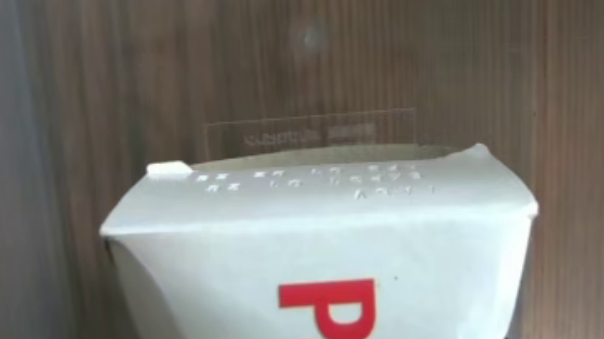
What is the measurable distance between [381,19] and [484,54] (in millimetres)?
27

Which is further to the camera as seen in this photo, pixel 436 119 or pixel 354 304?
pixel 436 119

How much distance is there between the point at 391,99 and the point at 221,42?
0.041 m

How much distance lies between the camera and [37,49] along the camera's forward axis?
0.117 metres

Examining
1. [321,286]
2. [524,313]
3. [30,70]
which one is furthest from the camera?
[524,313]

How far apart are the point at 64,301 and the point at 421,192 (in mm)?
96

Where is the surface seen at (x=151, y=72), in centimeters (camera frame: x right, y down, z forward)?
(-3.3, -2.1, 12.0)

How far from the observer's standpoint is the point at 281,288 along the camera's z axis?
0.221 ft

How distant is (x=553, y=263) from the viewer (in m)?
0.142

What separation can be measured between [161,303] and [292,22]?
73mm

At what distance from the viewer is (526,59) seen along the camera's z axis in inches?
5.06

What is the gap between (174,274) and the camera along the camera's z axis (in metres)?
0.068

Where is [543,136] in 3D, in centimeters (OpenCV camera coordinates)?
(6.1, -0.8, 13.3)

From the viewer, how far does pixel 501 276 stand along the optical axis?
68 millimetres

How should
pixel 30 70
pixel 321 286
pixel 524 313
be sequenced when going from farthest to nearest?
pixel 524 313 > pixel 30 70 > pixel 321 286

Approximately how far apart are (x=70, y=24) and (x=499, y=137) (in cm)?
10.3

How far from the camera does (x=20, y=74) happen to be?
4.61 inches

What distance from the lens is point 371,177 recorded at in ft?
0.247

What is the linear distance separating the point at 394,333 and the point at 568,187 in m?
0.091

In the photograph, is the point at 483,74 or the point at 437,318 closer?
the point at 437,318

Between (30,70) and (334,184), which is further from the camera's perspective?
(30,70)

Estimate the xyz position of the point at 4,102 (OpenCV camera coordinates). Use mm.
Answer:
(-63, -14, 118)

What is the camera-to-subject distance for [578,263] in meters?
0.143
